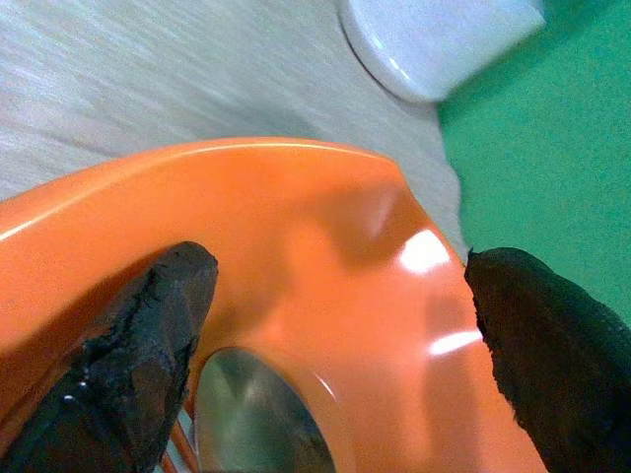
distance from camera to the point at (517, 345) in meters? Number only.
=> 0.082
Which is closer to the camera if you compare the point at (173, 106) and the metal spoon at (250, 418)?
=> metal spoon at (250, 418)
Estimate the camera's range to the point at (544, 306). (Unit: meters) Number only.
=> 0.072
How far is the point at (13, 172) from where the picture was taken in meters? Number only.
=> 0.114
I want to know how far the point at (77, 252) is from the camera. (Unit: meters) Number only.
=> 0.081
Range to the point at (388, 168) in meters? Number only.
=> 0.133
